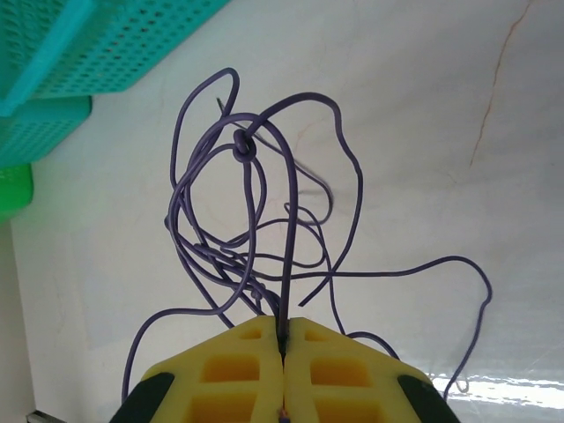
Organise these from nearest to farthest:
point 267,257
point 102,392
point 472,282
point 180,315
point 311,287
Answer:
point 472,282, point 311,287, point 267,257, point 180,315, point 102,392

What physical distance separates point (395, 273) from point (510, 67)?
0.112 metres

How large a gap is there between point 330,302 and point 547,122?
144 mm

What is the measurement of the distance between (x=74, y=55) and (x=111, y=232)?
0.210 metres

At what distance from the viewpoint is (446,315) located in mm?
174

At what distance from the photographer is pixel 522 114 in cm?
15.0

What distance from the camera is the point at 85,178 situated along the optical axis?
0.434 m

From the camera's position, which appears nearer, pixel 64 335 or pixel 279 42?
pixel 279 42

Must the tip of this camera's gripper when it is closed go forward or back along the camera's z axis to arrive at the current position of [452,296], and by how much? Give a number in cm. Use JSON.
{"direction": "forward", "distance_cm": 7.8}

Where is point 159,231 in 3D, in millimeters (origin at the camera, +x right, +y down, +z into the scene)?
(-116, 19, 334)

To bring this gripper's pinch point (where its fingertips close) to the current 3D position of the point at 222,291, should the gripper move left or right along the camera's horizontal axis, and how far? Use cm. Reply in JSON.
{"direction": "left", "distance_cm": 4.8}

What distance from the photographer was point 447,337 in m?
0.175

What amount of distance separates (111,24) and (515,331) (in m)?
0.289

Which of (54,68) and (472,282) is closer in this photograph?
(472,282)

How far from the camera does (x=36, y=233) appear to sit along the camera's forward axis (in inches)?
22.34

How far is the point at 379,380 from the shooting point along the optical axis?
61 mm

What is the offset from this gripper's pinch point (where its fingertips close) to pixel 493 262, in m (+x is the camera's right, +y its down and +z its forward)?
(0.098, -0.010, 0.066)

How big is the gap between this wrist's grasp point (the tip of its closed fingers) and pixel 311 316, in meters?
0.139

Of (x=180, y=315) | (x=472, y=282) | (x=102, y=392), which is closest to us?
(x=472, y=282)

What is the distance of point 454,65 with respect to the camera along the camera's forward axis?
0.166 m

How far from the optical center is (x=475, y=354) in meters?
0.167

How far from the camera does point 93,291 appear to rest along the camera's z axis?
1.439ft

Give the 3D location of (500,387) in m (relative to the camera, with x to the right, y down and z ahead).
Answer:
(0.103, 0.083, 0.161)

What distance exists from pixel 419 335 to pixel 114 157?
35.1cm

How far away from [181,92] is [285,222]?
0.155 metres

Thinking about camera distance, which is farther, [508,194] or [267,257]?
[267,257]

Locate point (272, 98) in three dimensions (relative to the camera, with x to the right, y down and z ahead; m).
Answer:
(-0.005, -0.078, 0.237)
